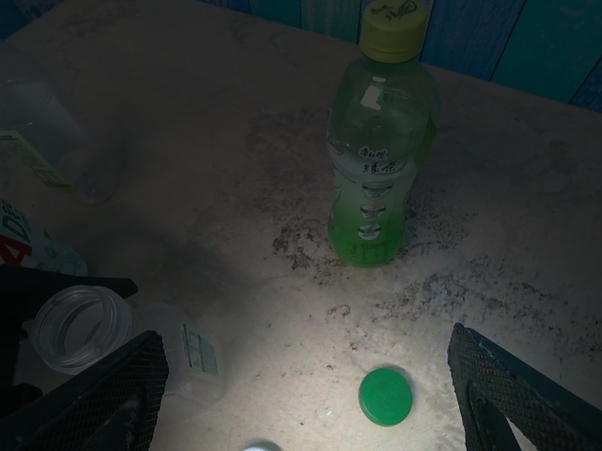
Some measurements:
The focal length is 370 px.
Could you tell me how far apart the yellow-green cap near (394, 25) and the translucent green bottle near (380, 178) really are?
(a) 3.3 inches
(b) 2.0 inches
(a) 3.3 inches
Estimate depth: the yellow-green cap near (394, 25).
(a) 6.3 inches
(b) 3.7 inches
(a) 6.3 inches
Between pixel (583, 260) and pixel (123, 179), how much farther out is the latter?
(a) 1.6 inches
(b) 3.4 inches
(b) 3.4 inches
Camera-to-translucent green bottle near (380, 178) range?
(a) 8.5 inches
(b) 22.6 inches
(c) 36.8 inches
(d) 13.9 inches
(a) 8.5 inches
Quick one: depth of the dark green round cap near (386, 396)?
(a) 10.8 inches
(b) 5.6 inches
(a) 10.8 inches
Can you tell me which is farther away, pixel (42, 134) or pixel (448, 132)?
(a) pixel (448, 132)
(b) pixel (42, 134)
(a) pixel (448, 132)
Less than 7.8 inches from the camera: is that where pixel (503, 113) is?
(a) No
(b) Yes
(a) No
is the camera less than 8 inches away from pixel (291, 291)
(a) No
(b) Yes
(a) No
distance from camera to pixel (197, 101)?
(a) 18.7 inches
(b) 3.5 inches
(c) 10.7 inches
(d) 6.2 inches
(a) 18.7 inches
